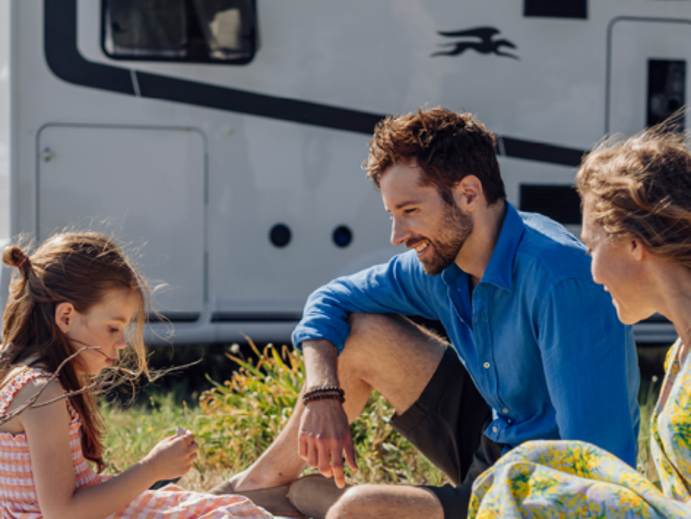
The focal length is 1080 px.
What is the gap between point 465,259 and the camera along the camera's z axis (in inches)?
106

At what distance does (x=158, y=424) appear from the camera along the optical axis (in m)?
4.35

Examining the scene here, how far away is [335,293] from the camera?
3.02m

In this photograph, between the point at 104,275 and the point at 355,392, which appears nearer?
the point at 104,275

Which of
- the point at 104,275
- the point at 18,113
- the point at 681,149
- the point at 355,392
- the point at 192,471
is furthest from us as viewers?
the point at 18,113

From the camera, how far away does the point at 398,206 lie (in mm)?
2657

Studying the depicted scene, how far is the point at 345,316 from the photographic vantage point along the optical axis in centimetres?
298

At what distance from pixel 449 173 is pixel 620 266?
785 mm

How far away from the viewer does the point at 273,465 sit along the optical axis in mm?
2995

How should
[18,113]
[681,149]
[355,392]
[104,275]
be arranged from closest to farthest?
[681,149]
[104,275]
[355,392]
[18,113]

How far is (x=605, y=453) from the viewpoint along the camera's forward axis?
185 cm

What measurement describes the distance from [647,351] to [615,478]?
5.85 meters

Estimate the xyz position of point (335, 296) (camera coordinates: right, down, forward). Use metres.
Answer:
(-0.03, 0.10, 3.01)

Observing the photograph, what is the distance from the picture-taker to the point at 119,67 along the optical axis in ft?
17.2

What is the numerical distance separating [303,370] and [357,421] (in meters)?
0.27

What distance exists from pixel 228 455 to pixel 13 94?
228 cm

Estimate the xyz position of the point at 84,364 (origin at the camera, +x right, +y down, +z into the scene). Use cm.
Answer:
(-59, 24, 241)

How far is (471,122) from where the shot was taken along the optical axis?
2671mm

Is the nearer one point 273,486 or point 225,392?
point 273,486

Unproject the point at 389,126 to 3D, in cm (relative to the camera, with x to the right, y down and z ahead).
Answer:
(11, -33, 266)

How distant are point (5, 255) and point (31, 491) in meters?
0.51

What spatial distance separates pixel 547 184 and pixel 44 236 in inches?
101

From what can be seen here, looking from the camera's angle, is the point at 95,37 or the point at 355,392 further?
the point at 95,37
